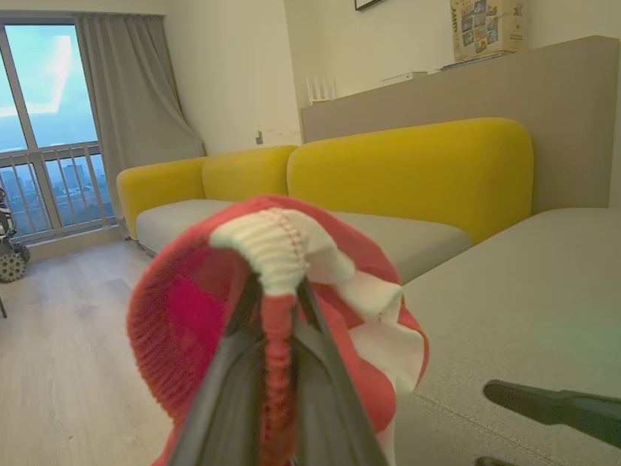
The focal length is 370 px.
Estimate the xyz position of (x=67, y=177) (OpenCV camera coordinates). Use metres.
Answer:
(-2.401, -0.554, 3.413)

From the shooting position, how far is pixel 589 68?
1.172m

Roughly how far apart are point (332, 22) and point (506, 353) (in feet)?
7.874

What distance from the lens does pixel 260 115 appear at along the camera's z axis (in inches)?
107.72

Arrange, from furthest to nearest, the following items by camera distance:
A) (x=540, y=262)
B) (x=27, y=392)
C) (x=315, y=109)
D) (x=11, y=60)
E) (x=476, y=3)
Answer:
(x=11, y=60) > (x=315, y=109) > (x=476, y=3) > (x=27, y=392) > (x=540, y=262)

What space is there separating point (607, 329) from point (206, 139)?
3495 mm

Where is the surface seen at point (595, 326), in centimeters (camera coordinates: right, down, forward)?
(42.1, 13.9, 55.3)

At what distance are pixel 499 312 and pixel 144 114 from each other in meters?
3.667

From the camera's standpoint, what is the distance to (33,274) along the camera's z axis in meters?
2.640

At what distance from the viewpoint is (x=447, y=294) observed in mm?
713

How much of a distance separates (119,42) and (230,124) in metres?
1.462

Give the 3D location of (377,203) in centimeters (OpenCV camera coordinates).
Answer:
(28.2, -12.9, 158.7)

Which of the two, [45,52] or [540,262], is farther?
[45,52]

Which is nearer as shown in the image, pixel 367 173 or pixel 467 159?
pixel 467 159

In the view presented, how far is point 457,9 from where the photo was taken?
162.9 centimetres

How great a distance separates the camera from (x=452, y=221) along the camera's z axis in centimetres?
131.9

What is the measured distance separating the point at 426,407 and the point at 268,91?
97.06 inches

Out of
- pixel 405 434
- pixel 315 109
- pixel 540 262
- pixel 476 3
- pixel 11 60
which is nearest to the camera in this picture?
pixel 405 434

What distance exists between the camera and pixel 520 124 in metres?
1.282

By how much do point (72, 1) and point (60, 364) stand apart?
11.207 ft

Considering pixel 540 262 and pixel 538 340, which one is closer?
pixel 538 340

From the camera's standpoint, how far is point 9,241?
103.82 inches

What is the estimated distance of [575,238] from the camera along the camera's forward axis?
926 millimetres
